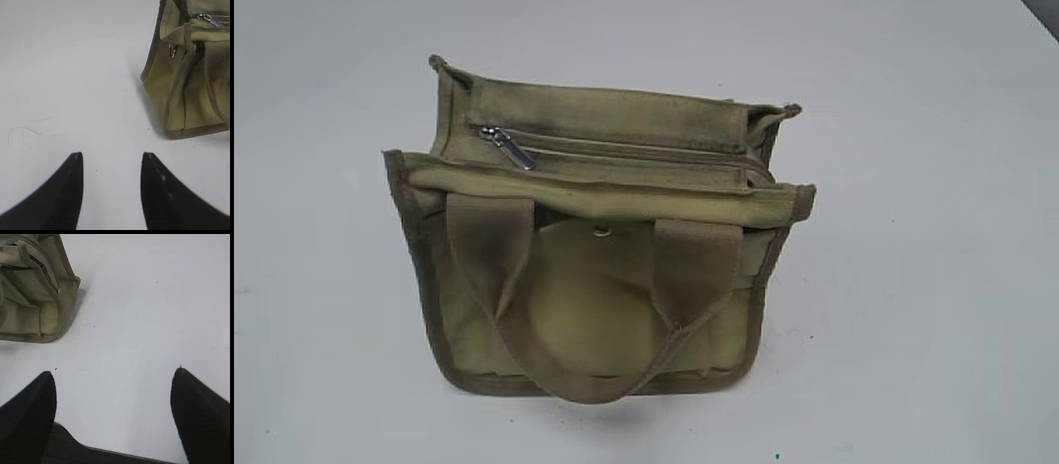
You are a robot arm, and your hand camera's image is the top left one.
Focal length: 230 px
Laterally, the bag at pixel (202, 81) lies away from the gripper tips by 15 centimetres right.
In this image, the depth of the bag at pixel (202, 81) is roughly 38 centimetres.
